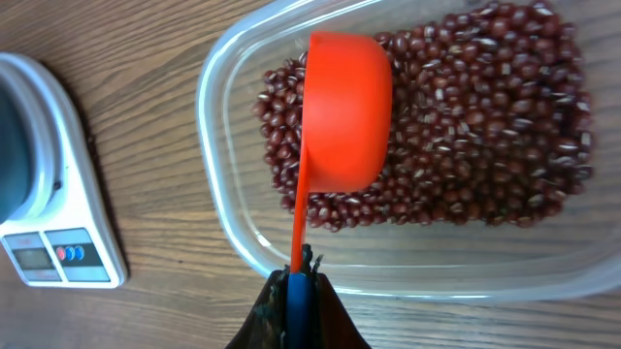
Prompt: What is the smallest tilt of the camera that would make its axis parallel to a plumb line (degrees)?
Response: Around 24°

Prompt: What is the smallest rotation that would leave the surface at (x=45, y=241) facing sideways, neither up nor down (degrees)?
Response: Around 82°

